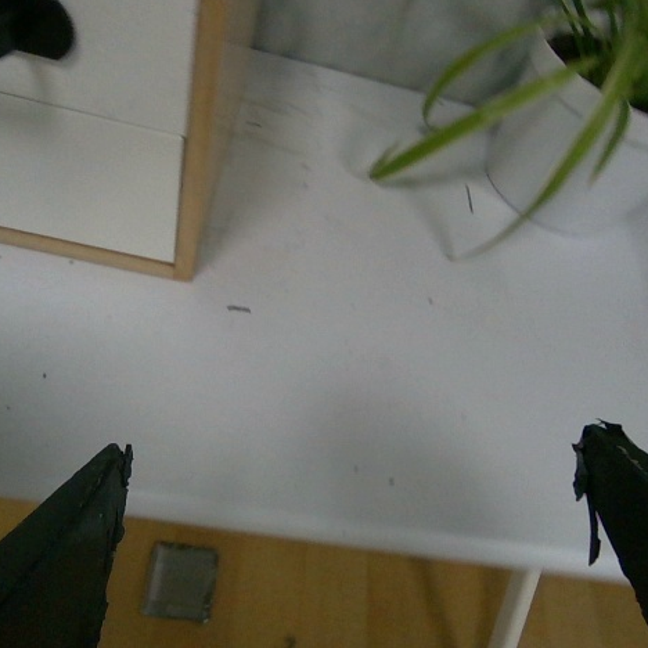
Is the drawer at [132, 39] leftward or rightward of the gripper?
I'm going with left.

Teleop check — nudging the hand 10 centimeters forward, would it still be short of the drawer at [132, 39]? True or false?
true

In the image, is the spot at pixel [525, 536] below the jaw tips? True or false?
True.

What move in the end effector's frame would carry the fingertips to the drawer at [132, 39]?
Shift 7.6 centimeters left, 5.7 centimeters up and 19.7 centimeters forward.

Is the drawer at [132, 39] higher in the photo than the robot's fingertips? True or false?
True.

